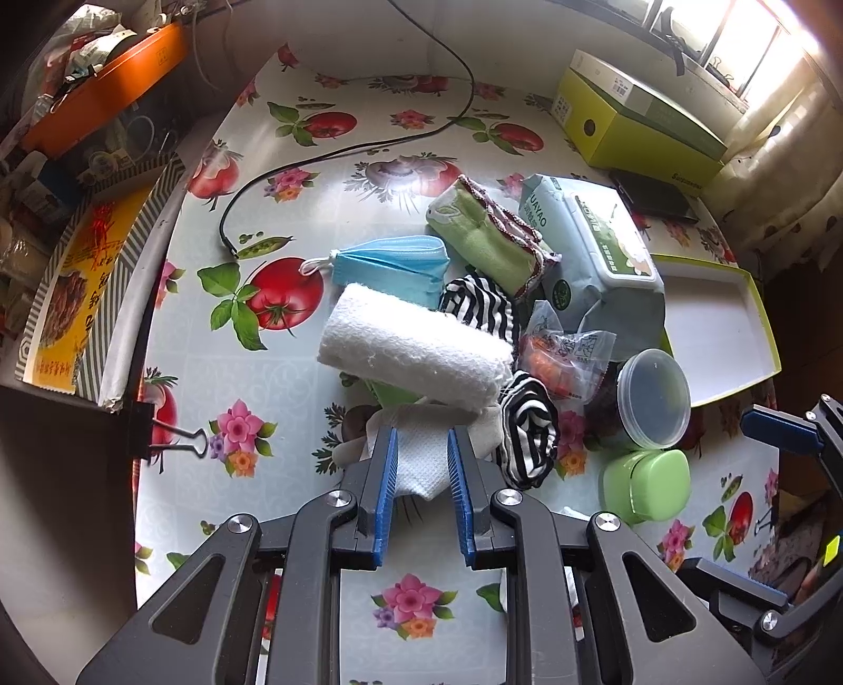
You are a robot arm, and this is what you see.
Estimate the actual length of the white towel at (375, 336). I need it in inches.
About 4.0 inches
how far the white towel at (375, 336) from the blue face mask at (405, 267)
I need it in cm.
About 8.1 centimetres
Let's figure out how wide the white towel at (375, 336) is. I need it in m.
About 0.044 metres
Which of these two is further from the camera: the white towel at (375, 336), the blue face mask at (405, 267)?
The blue face mask
